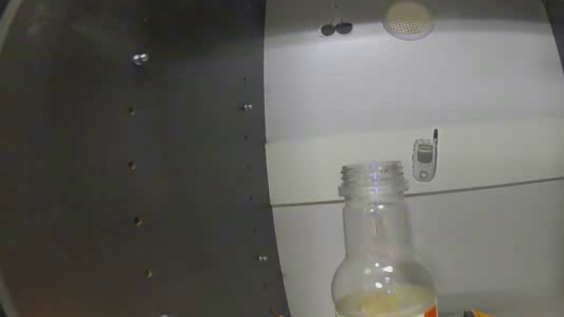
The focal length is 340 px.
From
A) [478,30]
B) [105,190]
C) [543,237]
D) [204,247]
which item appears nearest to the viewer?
[105,190]

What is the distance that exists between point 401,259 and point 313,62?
0.876ft

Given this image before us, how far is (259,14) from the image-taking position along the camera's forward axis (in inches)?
14.10

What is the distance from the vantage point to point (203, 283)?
8.25 inches

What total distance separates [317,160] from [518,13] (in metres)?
0.307

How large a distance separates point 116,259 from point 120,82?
0.097 m

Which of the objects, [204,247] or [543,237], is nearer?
[204,247]

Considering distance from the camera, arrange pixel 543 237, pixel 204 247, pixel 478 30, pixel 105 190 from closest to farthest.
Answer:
pixel 105 190, pixel 204 247, pixel 543 237, pixel 478 30

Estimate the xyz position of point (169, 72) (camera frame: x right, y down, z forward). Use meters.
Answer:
(-0.075, -0.061, 0.203)

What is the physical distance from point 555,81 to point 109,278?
427 mm

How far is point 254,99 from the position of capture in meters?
0.340

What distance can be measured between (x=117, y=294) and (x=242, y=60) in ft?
0.832

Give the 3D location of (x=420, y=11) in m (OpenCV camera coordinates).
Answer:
(0.143, -0.194, 0.324)

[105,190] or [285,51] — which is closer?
[105,190]

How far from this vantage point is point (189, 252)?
20.4 cm

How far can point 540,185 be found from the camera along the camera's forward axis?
265 millimetres

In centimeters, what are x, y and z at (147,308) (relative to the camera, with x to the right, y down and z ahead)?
(-7.7, 8.4, 15.2)

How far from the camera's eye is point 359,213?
0.570 feet

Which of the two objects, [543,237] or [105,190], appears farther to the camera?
[543,237]

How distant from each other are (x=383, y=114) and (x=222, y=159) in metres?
0.168

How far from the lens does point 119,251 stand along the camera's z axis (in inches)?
5.73

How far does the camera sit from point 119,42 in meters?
0.155

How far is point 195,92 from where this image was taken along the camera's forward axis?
234 millimetres
